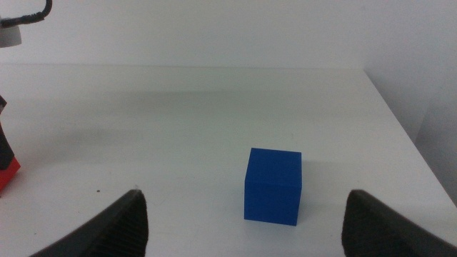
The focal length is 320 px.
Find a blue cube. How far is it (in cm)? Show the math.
Location: (273, 187)
Opposite edges: (269, 222), (276, 150)
Size in pixels = √((276 - 269)² + (222 - 150)²) = 72 px
True size ≈ 6.8 cm
Depth = focal length · true size / size in pixels = 320 · 6.8 / 72 = 30.2 cm
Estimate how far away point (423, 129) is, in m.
0.660
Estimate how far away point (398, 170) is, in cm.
37.6
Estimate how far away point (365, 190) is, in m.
0.347
